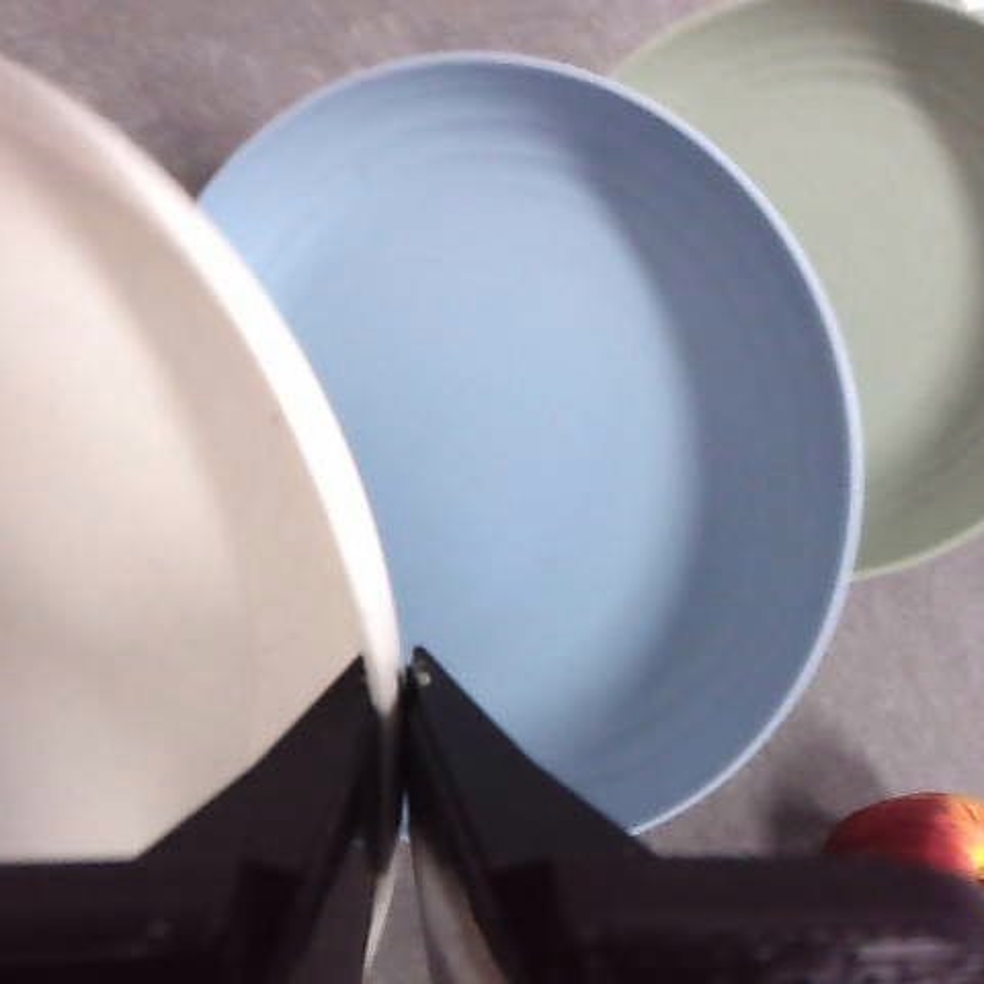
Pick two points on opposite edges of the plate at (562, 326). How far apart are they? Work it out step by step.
Physical size: about 17.8 cm
Edges: (423, 60), (746, 755)
Apparent size = sqrt((746 - 423)^2 + (755 - 60)^2) = 766 px
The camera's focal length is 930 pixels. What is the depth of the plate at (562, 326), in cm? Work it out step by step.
Distance from the camera = focal length * physical size / apparent size = 930 * 17.8 / 766 = 21.6 cm
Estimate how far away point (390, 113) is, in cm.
24.0
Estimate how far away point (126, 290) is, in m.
0.14
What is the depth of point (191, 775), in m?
0.16
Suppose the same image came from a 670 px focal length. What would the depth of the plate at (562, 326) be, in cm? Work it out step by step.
Distance from the camera = focal length * physical size / apparent size = 670 * 17.8 / 766 = 15.6 cm
